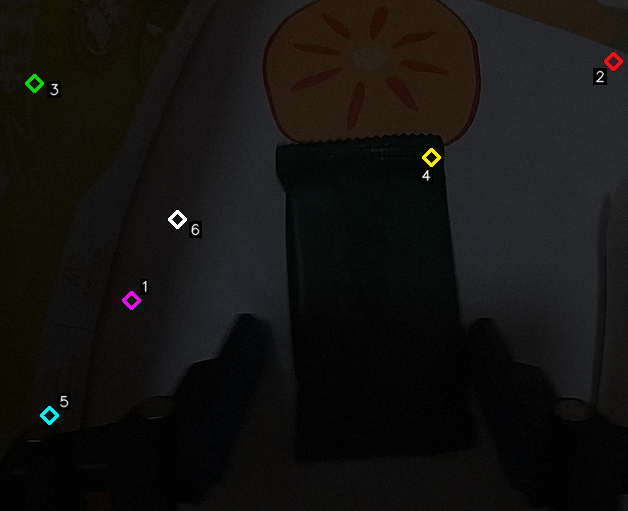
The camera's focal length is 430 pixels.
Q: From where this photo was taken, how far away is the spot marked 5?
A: ~9.1 cm
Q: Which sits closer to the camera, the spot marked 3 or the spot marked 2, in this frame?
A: the spot marked 3
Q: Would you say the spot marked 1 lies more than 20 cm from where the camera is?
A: no
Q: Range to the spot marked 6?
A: ~12.2 cm
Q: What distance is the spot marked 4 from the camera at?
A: ~11.7 cm
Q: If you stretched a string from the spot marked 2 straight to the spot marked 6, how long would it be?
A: ~17.0 cm
